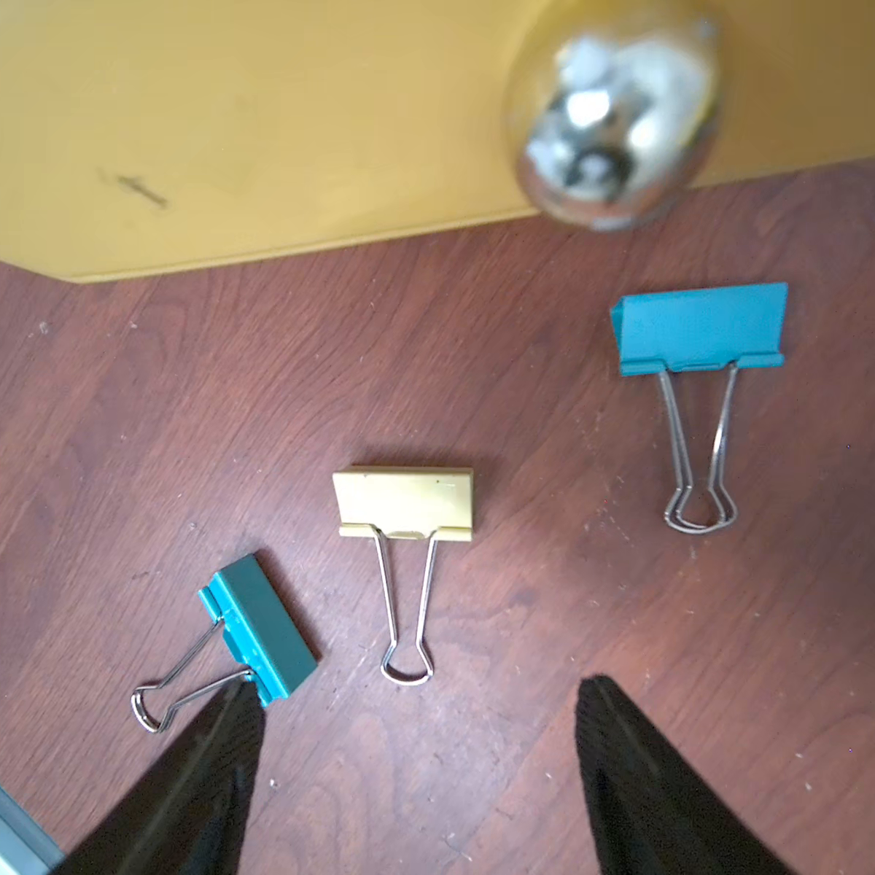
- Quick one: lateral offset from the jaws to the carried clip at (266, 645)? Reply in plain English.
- Just about 60 mm left.
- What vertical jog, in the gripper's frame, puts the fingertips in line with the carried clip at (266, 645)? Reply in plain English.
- You'd move 61 mm down.
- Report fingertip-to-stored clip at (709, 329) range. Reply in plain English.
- About 146 mm.
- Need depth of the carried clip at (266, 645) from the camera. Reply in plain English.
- Roughly 184 mm.
